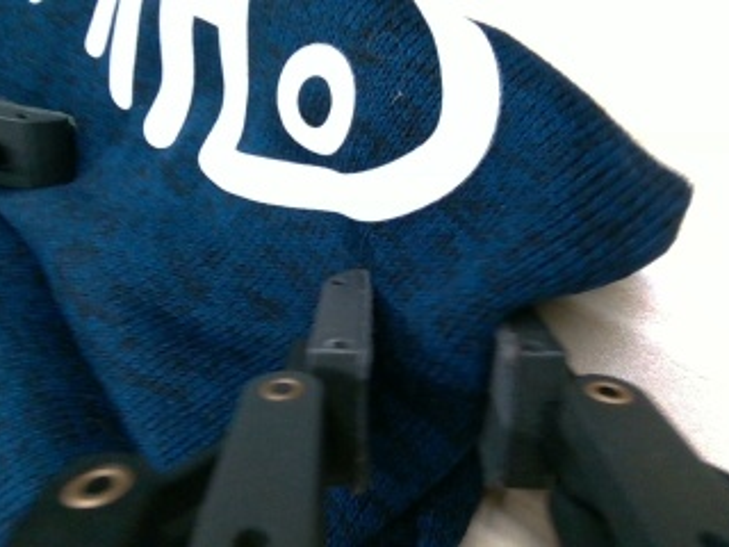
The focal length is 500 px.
1. From the camera's viewpoint, is point x=531, y=99 closer in than point x=87, y=67? Write 1 for yes and 0 for no.
1
2. Give me the depth of point x=133, y=504. Answer in cm.
5.3
3. Measure how far point x=616, y=317 and point x=383, y=420 are from each other. Answer in cm.
5.7
4. Work out how far point x=345, y=497 is from the camera's viewpoint. Answer in cm.
8.6
5. Given 20 centimeters, is point x=654, y=69 nearer the camera than that? Write 1 for yes and 0 for no.
1
6. Guess how far point x=616, y=317 is from the lens. Answer in cm.
10.7
7. Point x=345, y=497 from point x=133, y=504, distance, in cm?
4.2
